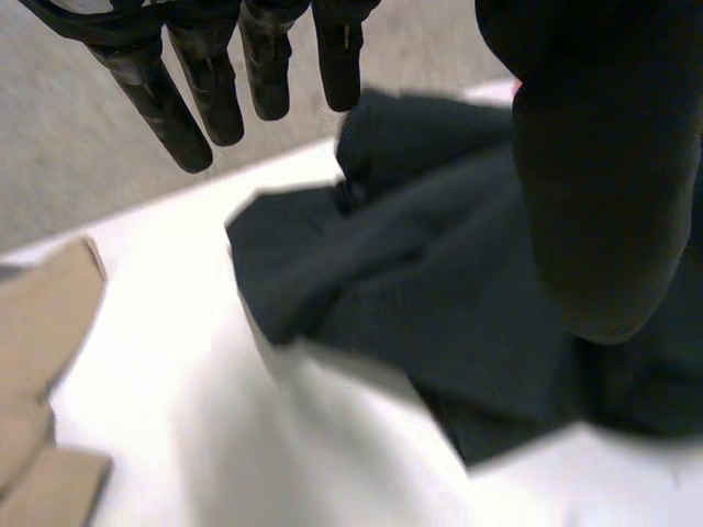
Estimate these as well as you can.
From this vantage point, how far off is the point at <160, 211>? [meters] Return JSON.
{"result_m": 0.620}

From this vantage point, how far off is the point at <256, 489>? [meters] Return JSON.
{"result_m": 0.218}

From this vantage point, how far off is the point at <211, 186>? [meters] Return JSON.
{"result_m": 0.665}

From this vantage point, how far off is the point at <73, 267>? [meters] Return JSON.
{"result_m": 0.430}

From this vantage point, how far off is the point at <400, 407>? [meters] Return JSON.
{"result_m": 0.243}

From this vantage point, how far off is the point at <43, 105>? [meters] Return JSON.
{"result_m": 0.551}

